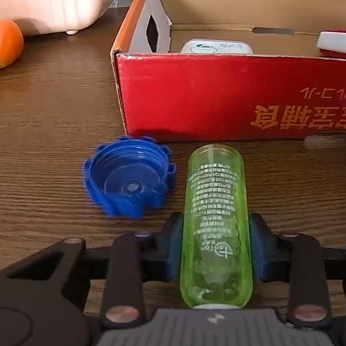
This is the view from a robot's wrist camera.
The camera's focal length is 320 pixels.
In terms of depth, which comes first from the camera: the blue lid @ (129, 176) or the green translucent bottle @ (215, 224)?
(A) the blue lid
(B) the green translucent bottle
(B) the green translucent bottle
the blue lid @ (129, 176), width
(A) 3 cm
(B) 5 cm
(B) 5 cm
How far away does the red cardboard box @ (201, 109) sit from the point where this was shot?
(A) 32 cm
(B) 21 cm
(B) 21 cm
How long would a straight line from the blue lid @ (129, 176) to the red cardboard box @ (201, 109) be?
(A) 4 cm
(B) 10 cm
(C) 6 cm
(C) 6 cm
